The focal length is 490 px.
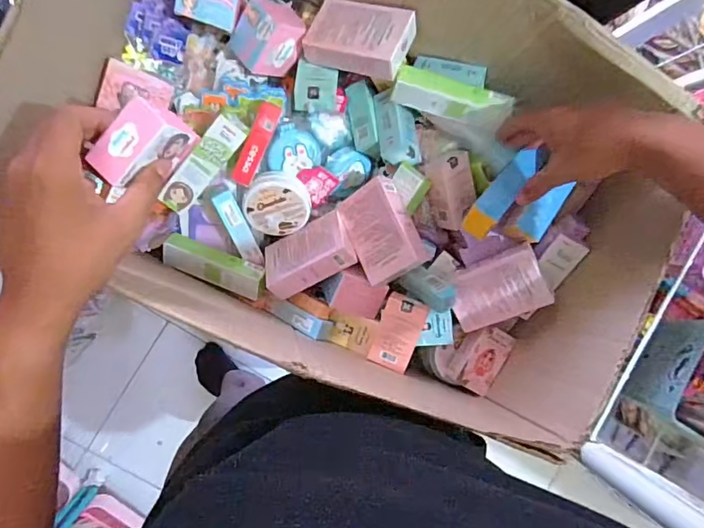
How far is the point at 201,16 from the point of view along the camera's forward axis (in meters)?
0.494

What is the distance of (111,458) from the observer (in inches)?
49.65

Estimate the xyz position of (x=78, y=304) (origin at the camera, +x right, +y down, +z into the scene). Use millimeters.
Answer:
(-186, 28, 325)

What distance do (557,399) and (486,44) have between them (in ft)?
1.227

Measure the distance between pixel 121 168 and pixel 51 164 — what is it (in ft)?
0.160

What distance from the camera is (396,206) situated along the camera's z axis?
536 mm

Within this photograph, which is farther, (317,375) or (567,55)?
(567,55)

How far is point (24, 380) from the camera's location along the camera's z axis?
0.989 ft

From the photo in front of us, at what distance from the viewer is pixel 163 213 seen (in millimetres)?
575

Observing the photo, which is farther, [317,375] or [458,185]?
[458,185]

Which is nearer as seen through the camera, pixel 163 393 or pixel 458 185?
pixel 458 185

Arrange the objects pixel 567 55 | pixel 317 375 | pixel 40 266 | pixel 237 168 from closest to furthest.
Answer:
pixel 40 266
pixel 317 375
pixel 567 55
pixel 237 168

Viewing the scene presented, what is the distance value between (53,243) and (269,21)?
32.3 cm

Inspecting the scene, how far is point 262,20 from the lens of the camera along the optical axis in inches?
19.77

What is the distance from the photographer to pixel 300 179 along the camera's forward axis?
57.2cm

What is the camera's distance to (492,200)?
20.68 inches

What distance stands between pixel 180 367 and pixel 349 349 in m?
0.892

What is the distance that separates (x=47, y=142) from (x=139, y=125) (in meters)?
0.060

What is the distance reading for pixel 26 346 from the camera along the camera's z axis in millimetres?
303

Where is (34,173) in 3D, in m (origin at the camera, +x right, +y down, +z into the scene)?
(-0.201, -0.057, 0.301)

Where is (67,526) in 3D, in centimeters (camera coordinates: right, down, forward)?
(-64.3, 59.3, 108.4)

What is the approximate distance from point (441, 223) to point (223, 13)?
0.331 m

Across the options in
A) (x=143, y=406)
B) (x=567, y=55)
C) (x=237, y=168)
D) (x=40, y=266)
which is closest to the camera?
(x=40, y=266)
